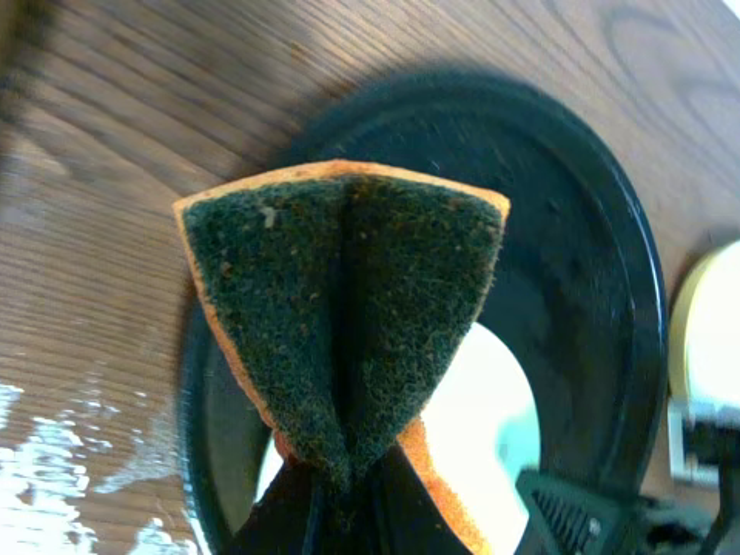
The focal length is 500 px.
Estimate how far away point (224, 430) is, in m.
0.244
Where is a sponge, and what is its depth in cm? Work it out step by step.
Position in the image: (343, 248)
Opposite edges: (226, 355), (490, 276)
Size in the image = √((490 − 226)² + (355 − 276)²) = 276 px
Physical size ≈ 4.2 cm
Distance from the camera = focal length × physical size ÷ size in the image = 500 × 4.2 ÷ 276 = 7.6 cm
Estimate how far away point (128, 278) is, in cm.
22.5
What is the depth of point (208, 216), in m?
0.073
